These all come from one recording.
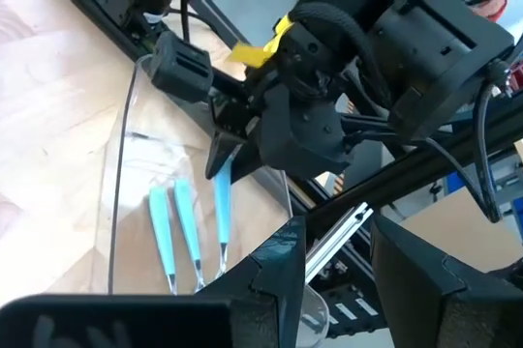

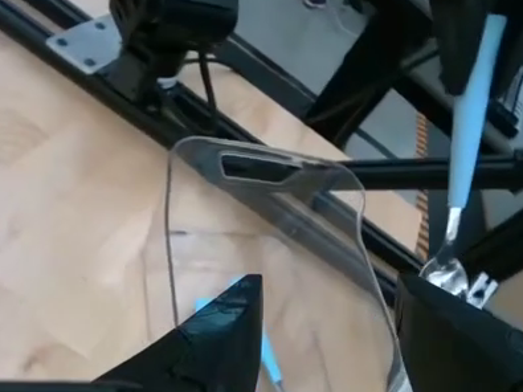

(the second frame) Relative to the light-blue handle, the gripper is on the left.
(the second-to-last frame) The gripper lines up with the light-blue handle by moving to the left.
